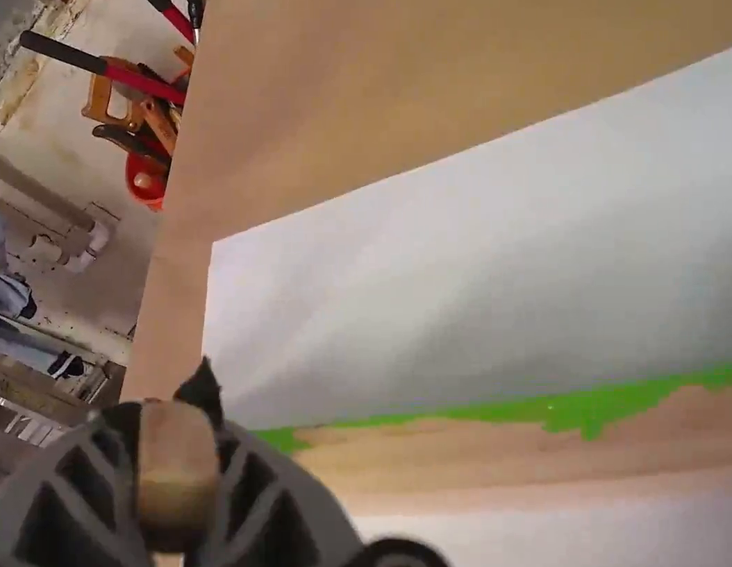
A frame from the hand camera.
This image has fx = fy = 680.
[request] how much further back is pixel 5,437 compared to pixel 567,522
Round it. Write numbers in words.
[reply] thirty-five inches
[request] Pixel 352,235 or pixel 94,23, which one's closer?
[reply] pixel 352,235
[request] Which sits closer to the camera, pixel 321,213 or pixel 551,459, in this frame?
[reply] pixel 551,459
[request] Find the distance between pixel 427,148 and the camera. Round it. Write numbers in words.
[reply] ten inches
